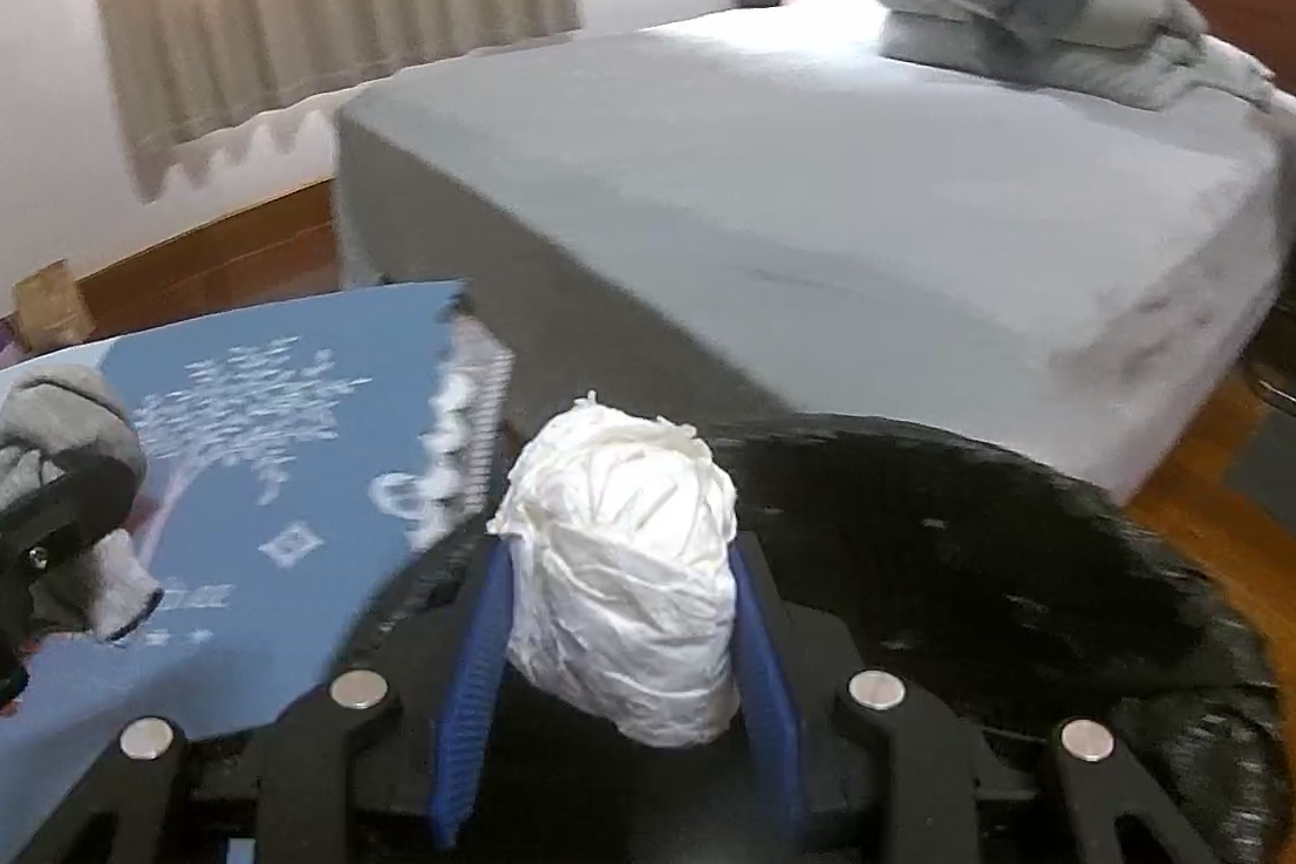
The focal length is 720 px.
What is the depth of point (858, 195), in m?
0.69
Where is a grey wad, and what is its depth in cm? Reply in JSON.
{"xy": [56, 436], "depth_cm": 13.4}
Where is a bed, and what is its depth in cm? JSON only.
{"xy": [851, 199], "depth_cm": 67.4}
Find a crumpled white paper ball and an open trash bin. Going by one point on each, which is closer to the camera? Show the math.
Crumpled white paper ball: at (620, 565), depth: about 10.5 cm
Open trash bin: at (1141, 607), depth: about 21.6 cm
Compare the depths: 10.5 < 21.6
Closer: crumpled white paper ball
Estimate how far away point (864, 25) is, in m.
1.74
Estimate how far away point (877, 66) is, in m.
1.29
